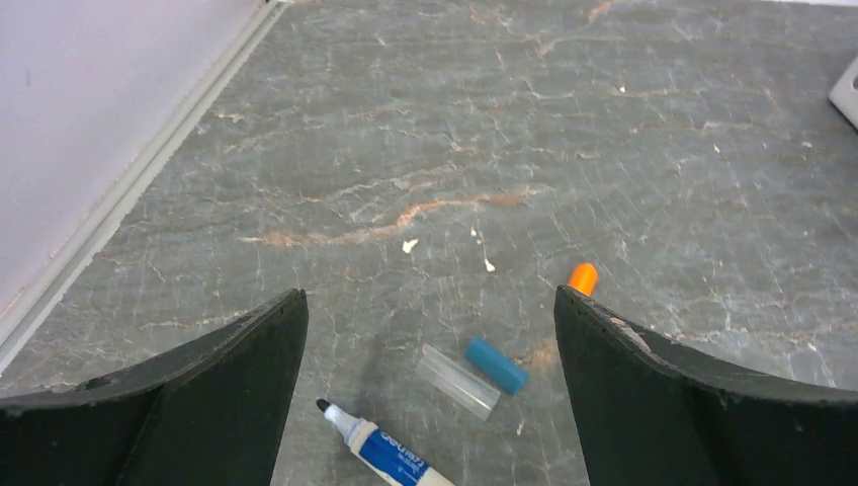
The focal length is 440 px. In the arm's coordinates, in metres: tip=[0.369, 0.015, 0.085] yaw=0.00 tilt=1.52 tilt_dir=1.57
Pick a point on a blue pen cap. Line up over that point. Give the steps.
Blue pen cap: at (497, 366)
Going straight down, the gripper lands at: (438, 371)
Gap right in the image ≈ 0.027 m
Gap up in the image ≈ 0.001 m
Image right, in the arm's axes = (cos(yaw), sin(yaw)) = (cos(0.00), sin(0.00)) = (1.000, 0.000)
Image up, in the arm's axes = (-sin(yaw), cos(yaw)) = (0.000, 1.000)
Move = gap right × image right + gap up × image up = 0.027 × (1.000, 0.000) + 0.001 × (0.000, 1.000) = (0.027, 0.001) m
Goal = tip + move = (0.369, 0.015) + (0.027, 0.001) = (0.396, 0.016) m
Length of the move = √(0.027² + 0.001²) = 0.027 m
Lined up to begin with (within 0.02 m)? 0.027 ≥ 0.02, so no
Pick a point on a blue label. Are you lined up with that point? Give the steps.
Blue label: at (379, 451)
Going straight down, the gripper lands at: (438, 371)
Gap right in the image ≈ -0.024 m
Gap up in the image ≈ -0.035 m
Image right, in the arm's axes = (cos(yaw), sin(yaw)) = (cos(0.00), sin(0.00)) = (1.000, 0.000)
Image up, in the arm's axes = (-sin(yaw), cos(yaw)) = (0.000, 1.000)
Move = gap right × image right + gap up × image up = -0.024 × (1.000, 0.000) + (-0.035) × (0.000, 1.000) = (-0.024, -0.035) m
Goal = tip + move = (0.369, 0.015) + (-0.024, -0.035) = (0.345, -0.020) m
Length of the move = √((-0.024)² + (-0.035)²) = 0.042 m
Lined up (within 0.02 m)? 0.042 ≥ 0.02, so no
